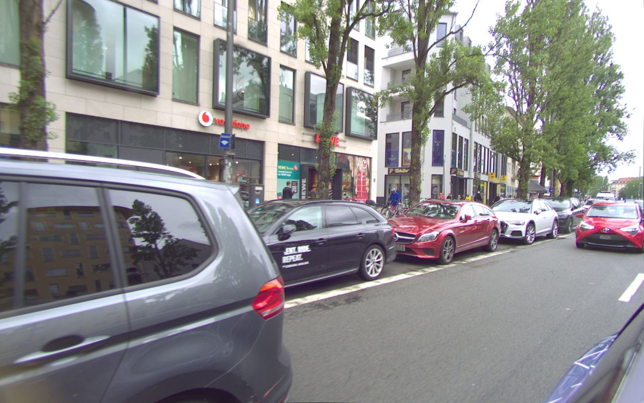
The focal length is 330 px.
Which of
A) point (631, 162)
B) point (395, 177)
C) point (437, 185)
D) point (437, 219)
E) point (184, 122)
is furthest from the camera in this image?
point (631, 162)

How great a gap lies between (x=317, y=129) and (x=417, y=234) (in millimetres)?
6046

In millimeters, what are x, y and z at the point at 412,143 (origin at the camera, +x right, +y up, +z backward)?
(4699, 2582, -16492)

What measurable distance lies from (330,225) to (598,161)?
60.3 meters

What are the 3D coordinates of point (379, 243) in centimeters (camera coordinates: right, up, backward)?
(121, -86, -648)

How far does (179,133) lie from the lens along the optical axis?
49.4 feet

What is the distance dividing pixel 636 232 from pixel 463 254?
545 cm

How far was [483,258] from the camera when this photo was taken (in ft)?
26.9

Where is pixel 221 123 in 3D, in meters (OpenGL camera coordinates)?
(-4.66, 3.47, -16.15)

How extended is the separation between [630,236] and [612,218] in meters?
0.71

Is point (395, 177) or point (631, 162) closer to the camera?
point (395, 177)

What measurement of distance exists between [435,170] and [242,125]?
73.7ft

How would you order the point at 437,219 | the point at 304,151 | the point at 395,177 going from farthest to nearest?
the point at 395,177 > the point at 304,151 > the point at 437,219

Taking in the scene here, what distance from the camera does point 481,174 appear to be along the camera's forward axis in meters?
41.0

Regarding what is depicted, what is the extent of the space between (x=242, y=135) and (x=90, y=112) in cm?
652

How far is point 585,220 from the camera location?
34.9ft

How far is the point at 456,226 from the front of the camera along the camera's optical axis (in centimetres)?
785

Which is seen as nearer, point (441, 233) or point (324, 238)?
point (324, 238)

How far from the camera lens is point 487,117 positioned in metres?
31.2

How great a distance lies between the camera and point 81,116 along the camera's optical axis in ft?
41.2

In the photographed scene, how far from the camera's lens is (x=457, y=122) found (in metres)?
34.7

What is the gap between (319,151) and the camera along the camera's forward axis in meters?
12.3

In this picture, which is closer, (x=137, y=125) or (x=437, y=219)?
(x=437, y=219)
